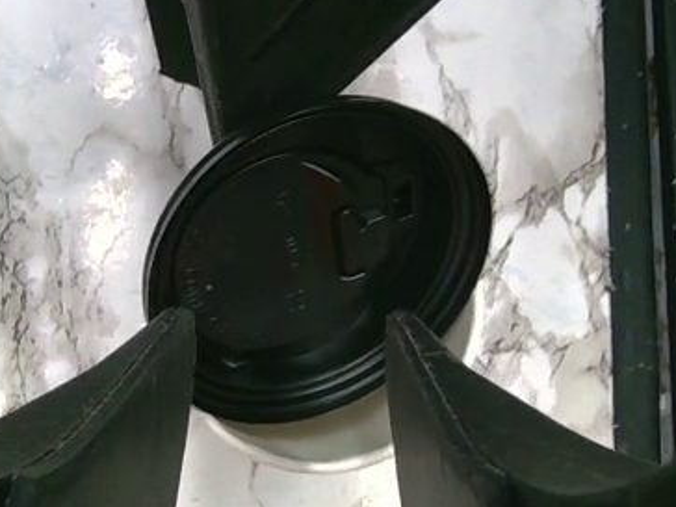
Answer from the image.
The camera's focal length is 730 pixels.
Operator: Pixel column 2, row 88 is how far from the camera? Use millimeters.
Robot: 290
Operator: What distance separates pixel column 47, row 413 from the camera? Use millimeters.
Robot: 92
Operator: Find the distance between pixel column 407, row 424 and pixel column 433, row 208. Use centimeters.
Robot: 6.0
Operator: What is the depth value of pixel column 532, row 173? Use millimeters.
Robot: 335
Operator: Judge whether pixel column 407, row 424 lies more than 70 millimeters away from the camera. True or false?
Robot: True
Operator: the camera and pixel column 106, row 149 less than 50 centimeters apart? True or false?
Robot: True
